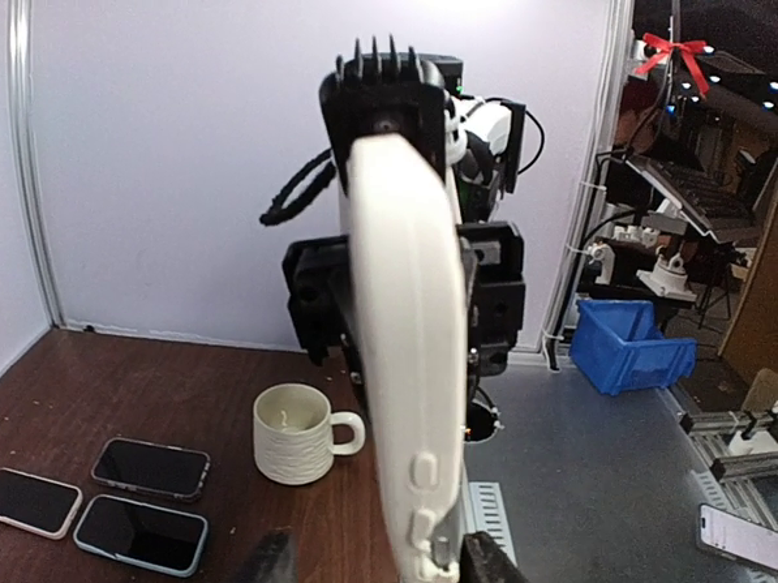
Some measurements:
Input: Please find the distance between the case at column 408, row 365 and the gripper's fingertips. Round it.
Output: 5 cm
